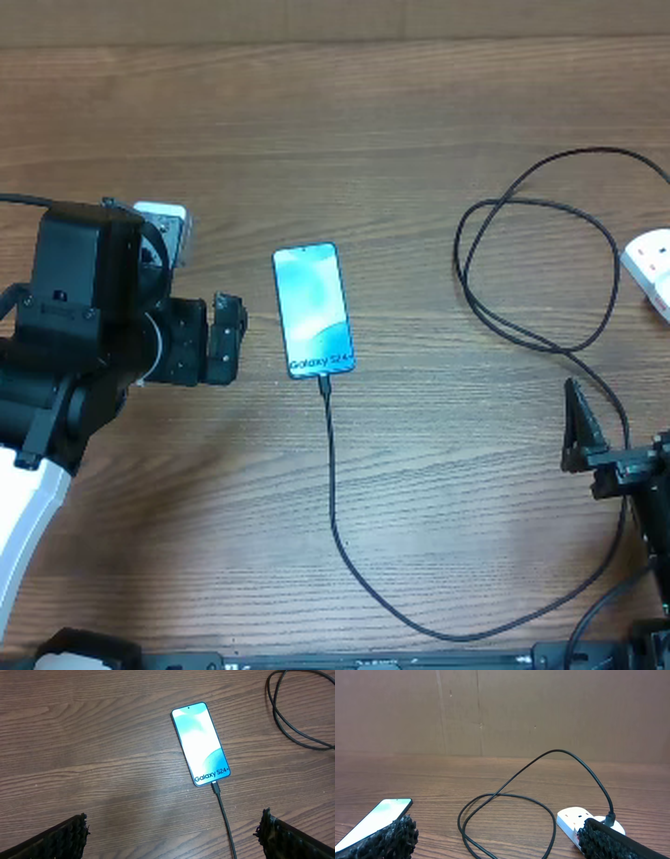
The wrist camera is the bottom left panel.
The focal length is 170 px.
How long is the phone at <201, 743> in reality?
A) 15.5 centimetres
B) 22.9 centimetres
A
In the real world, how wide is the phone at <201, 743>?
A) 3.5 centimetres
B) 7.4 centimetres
B
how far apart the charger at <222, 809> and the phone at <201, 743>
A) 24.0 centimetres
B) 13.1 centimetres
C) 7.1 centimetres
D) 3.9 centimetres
B
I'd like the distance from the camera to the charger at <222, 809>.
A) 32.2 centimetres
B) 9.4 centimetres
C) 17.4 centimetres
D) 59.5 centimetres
A
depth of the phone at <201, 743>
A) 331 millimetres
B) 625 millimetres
A
